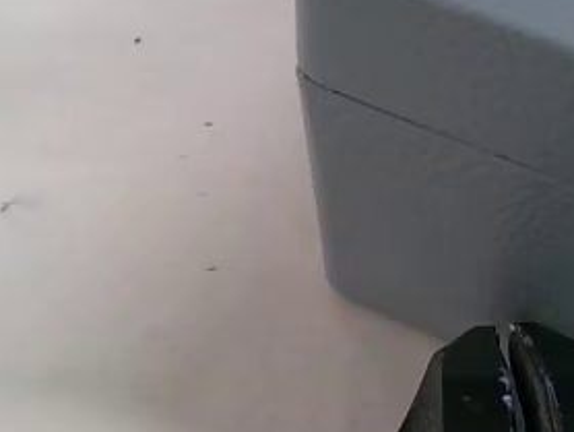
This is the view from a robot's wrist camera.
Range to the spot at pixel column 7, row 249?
roughly 13.0 centimetres
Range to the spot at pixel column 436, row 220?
roughly 8.7 centimetres
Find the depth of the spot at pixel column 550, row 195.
roughly 7.5 centimetres
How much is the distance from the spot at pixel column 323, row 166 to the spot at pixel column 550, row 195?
roughly 2.7 centimetres
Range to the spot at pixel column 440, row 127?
roughly 7.7 centimetres
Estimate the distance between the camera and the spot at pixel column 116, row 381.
roughly 11.6 centimetres
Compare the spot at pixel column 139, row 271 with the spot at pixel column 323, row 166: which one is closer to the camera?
the spot at pixel column 323, row 166
